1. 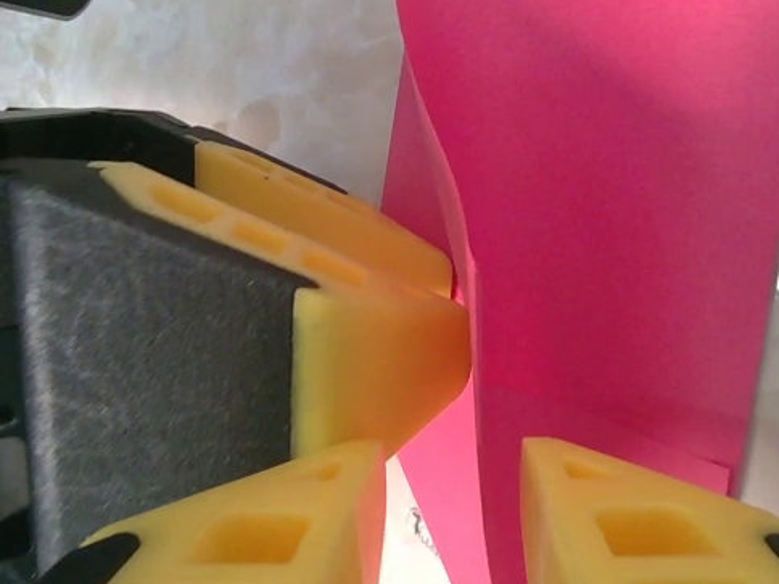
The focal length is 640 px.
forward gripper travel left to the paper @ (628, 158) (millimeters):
46
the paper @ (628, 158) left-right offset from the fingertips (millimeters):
33 right
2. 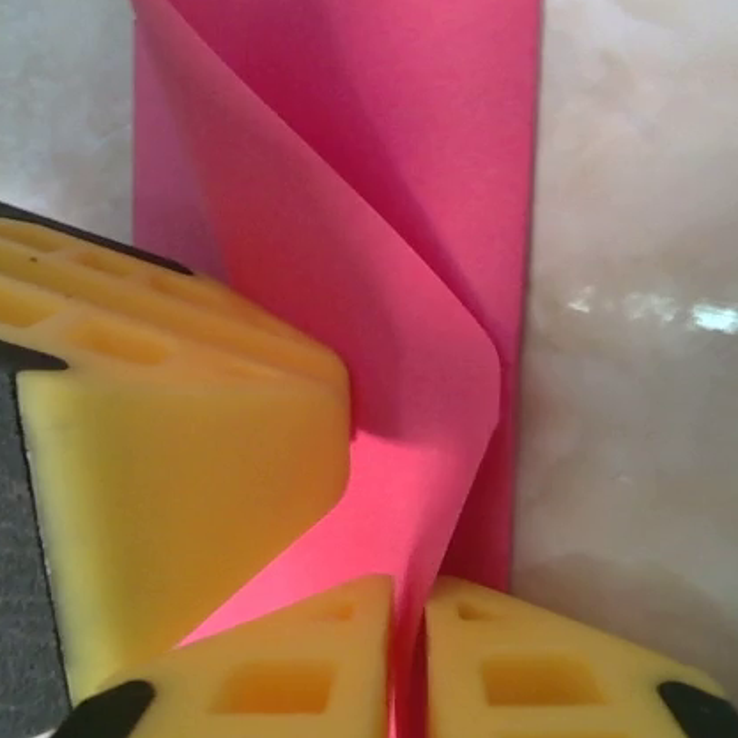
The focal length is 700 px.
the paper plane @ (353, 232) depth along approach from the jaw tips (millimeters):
27
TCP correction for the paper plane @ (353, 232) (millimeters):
8 left, 44 up
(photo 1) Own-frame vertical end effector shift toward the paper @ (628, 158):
up
